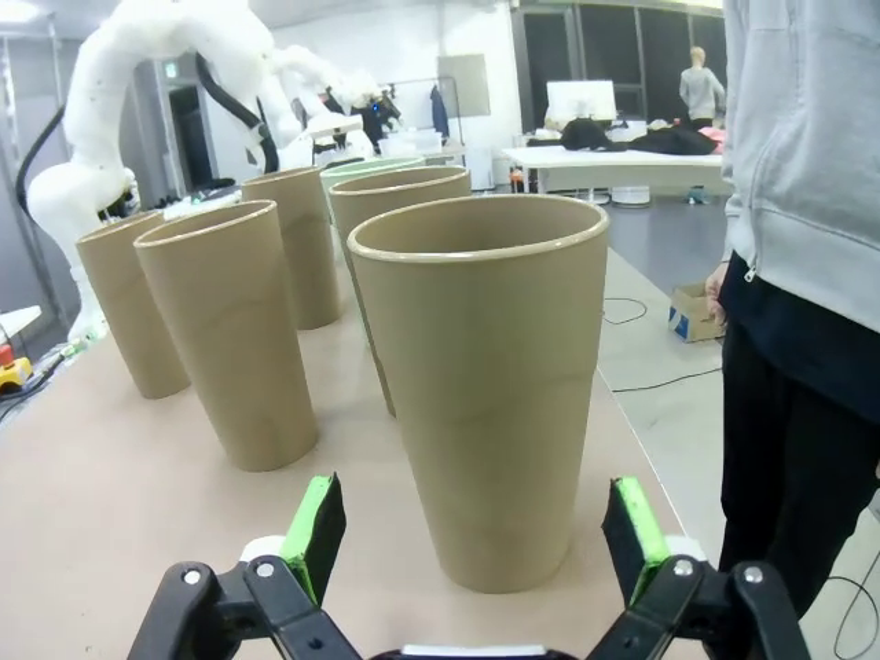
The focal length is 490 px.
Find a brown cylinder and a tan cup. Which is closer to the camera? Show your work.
Brown cylinder: at (107, 255), depth ≈ 33.8 cm
Tan cup: at (481, 289), depth ≈ 13.2 cm
Comparison: 13.2 < 33.8
Closer: tan cup
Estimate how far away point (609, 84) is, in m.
4.878
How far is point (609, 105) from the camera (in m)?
4.914
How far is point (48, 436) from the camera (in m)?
0.368
